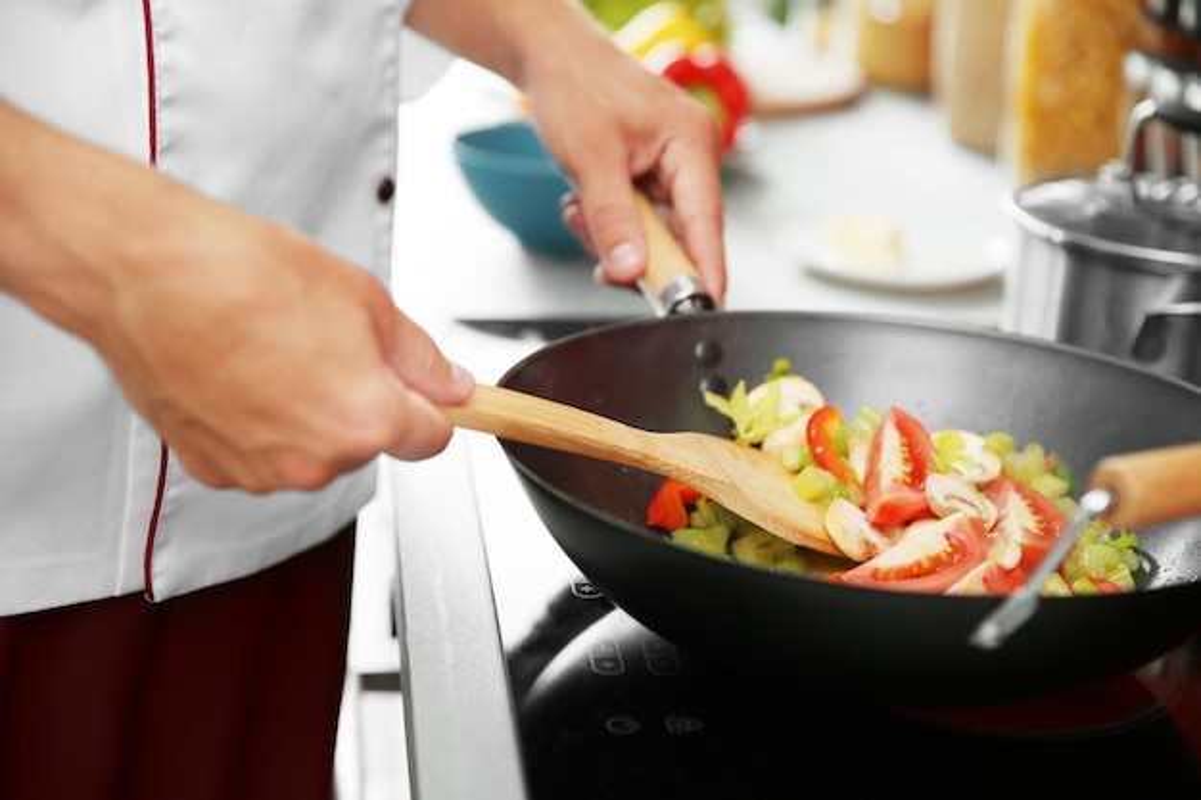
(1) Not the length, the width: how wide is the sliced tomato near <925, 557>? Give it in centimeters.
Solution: About 3cm.
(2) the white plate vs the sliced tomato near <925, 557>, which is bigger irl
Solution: The white plate.
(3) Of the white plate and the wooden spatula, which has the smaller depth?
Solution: The wooden spatula.
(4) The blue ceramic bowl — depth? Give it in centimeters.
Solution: About 152cm.
